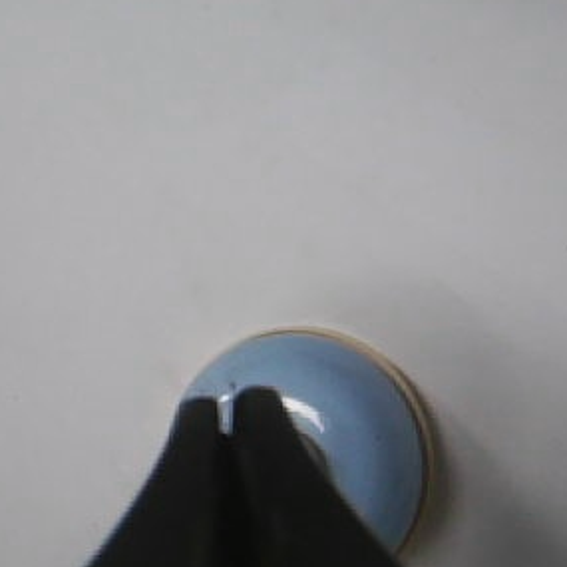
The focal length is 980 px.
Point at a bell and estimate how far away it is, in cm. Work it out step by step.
Pixel: (359, 436)
Edges: (238, 344), (427, 484)
Apparent span = sqrt((427 - 238)^2 + (484 - 344)^2) = 235 px
Real span ≈ 5.1 cm
Distance from the camera = focal length * real span / apparent span = 980 * 5.1 / 235 = 21.3 cm
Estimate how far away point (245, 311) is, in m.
0.249
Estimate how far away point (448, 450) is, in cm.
23.5
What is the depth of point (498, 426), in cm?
23.4
